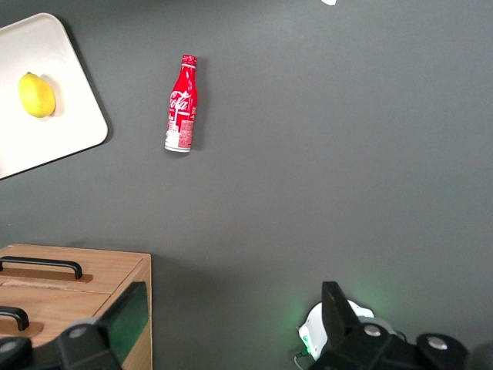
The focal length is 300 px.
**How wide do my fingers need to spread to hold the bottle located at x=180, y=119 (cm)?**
5.2

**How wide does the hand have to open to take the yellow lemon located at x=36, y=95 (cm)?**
6.0

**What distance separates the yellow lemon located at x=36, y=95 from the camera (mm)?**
574

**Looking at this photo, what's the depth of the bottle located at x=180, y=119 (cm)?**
58.3

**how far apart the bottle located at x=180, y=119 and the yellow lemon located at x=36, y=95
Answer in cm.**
28.5

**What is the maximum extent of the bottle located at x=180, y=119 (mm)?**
188

